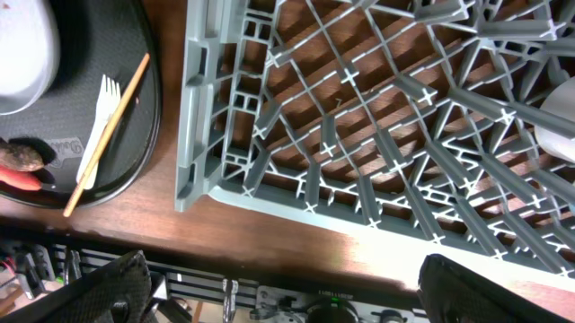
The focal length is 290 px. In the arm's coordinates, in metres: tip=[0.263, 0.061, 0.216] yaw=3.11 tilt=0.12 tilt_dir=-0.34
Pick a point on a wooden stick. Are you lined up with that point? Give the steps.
Wooden stick: at (109, 130)
Going straight down, the gripper lands at: (311, 112)
Offset right in the picture: about -0.224 m
Offset up in the picture: about -0.024 m
Picture right, in the arm's axes = (cos(yaw), sin(yaw)) = (cos(3.11), sin(3.11)) = (-1.000, 0.032)
Picture up, in the arm's axes = (-sin(yaw), cos(yaw)) = (-0.032, -1.000)
Move = offset right * picture right + offset up * picture up = -0.224 * (-1.000, 0.032) + (-0.024) * (-0.032, -1.000) = (0.225, 0.017) m
New position = tip + move = (0.263, 0.061) + (0.225, 0.017) = (0.488, 0.078) m
Length of the move = sqrt(0.225^2 + 0.017^2) = 0.226 m
Lined up (within 0.02 m)? 0.226 >= 0.02, so no
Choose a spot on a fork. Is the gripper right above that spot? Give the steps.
Fork: at (110, 95)
Going straight down, the gripper lands at: (311, 112)
Offset right in the picture: about -0.222 m
Offset up in the picture: about 0.013 m
Picture right, in the arm's axes = (cos(yaw), sin(yaw)) = (cos(3.11), sin(3.11)) = (-1.000, 0.032)
Picture up, in the arm's axes = (-sin(yaw), cos(yaw)) = (-0.032, -1.000)
Move = offset right * picture right + offset up * picture up = -0.222 * (-1.000, 0.032) + 0.013 * (-0.032, -1.000) = (0.222, -0.020) m
New position = tip + move = (0.263, 0.061) + (0.222, -0.020) = (0.485, 0.041) m
Length of the move = sqrt(0.222^2 + (-0.020)^2) = 0.223 m
Lined up (within 0.02 m)? 0.223 >= 0.02, so no
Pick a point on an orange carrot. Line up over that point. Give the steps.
Orange carrot: at (21, 179)
Going straight down, the gripper lands at: (311, 112)
Offset right in the picture: about -0.359 m
Offset up in the picture: about -0.091 m
Picture right, in the arm's axes = (cos(yaw), sin(yaw)) = (cos(3.11), sin(3.11)) = (-1.000, 0.032)
Picture up, in the arm's axes = (-sin(yaw), cos(yaw)) = (-0.032, -1.000)
Move = offset right * picture right + offset up * picture up = -0.359 * (-1.000, 0.032) + (-0.091) * (-0.032, -1.000) = (0.362, 0.080) m
New position = tip + move = (0.263, 0.061) + (0.362, 0.080) = (0.625, 0.141) m
Length of the move = sqrt(0.362^2 + 0.080^2) = 0.371 m
Lined up before the move (within 0.02 m)? 0.371 >= 0.02, so no
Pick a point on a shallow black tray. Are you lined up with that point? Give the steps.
Shallow black tray: at (104, 31)
Going straight down, the gripper lands at: (311, 112)
Offset right in the picture: about -0.213 m
Offset up in the picture: about 0.078 m
Picture right, in the arm's axes = (cos(yaw), sin(yaw)) = (cos(3.11), sin(3.11)) = (-1.000, 0.032)
Picture up, in the arm's axes = (-sin(yaw), cos(yaw)) = (-0.032, -1.000)
Move = offset right * picture right + offset up * picture up = -0.213 * (-1.000, 0.032) + 0.078 * (-0.032, -1.000) = (0.211, -0.085) m
New position = tip + move = (0.263, 0.061) + (0.211, -0.085) = (0.474, -0.024) m
Length of the move = sqrt(0.211^2 + (-0.085)^2) = 0.227 m
Lined up (within 0.02 m)? 0.227 >= 0.02, so no
